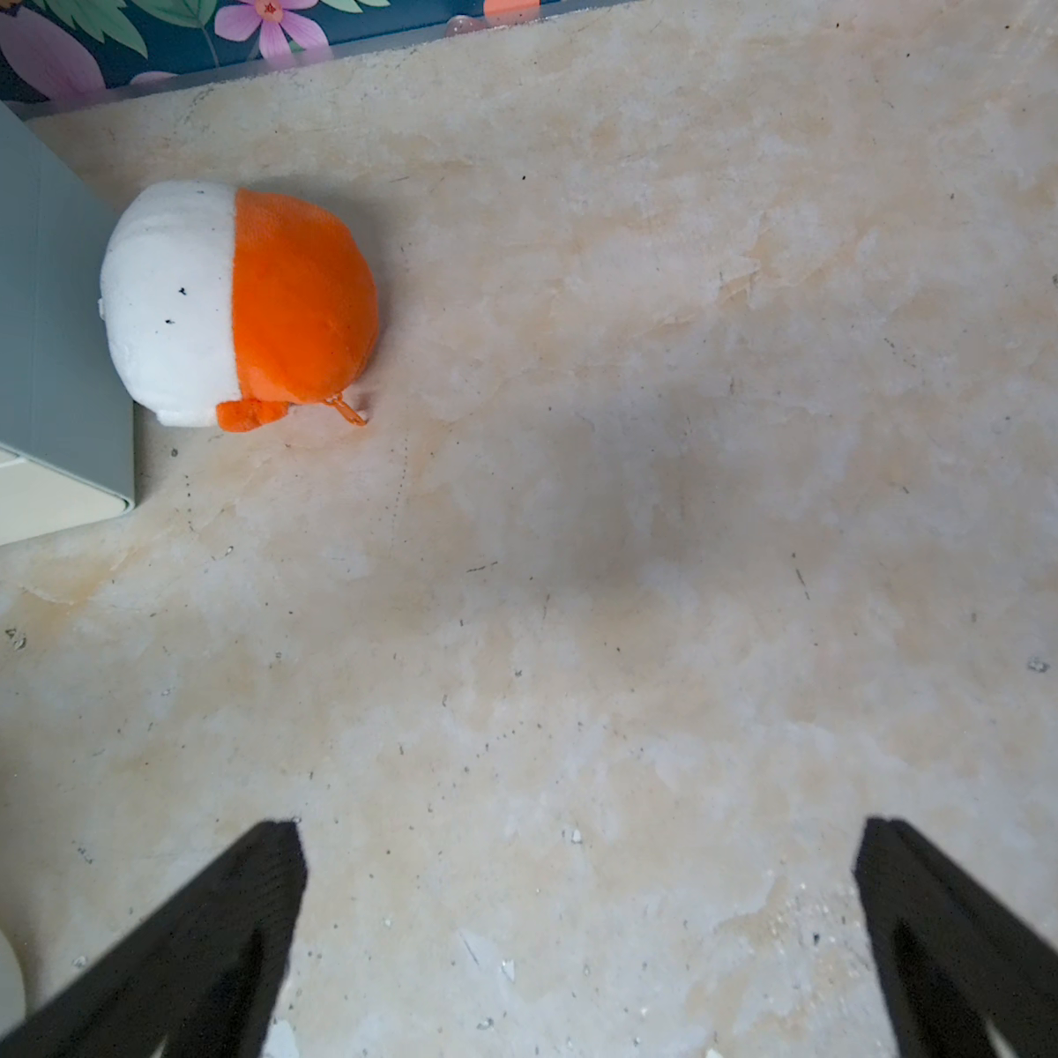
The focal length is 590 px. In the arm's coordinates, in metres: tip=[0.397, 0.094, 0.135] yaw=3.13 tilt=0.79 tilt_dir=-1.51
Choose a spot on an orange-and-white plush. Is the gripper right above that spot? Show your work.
Orange-and-white plush: pixel (239, 292)
Spot straight below the gripper: (578, 793)
Gap right in the picture ~ -0.116 m
Gap up in the picture ~ 0.155 m
Picture right, in the arm's axes = (cos(yaw), sin(yaw)) = (cos(3.13), sin(3.13)) = (-1.000, 0.012)
Picture up, in the arm's axes = (-sin(yaw), cos(yaw)) = (-0.012, -1.000)
Move = gap right * picture right + gap up * picture up = -0.116 * (-1.000, 0.012) + 0.155 * (-0.012, -1.000) = (0.114, -0.156) m
Target = tip + move = (0.397, 0.094) + (0.114, -0.156) = (0.511, -0.062) m
Distance to move = sqrt(0.114**2 + (-0.156)**2) = 0.193 m
Lined up (within 0.02 m)? 0.193 >= 0.02, so no
